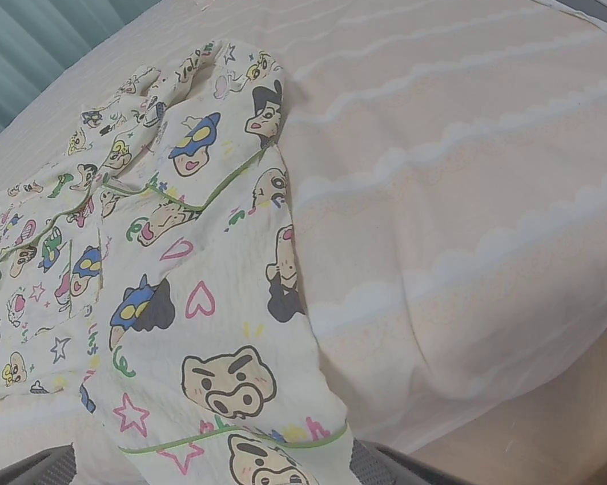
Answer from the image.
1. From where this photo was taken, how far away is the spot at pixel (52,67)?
104.7 centimeters
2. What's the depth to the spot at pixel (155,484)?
11.3 centimeters
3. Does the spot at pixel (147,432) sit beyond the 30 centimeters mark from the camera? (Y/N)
N
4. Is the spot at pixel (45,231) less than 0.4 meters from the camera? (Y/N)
Y
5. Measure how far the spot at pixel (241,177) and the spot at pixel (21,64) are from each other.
170.3 centimeters
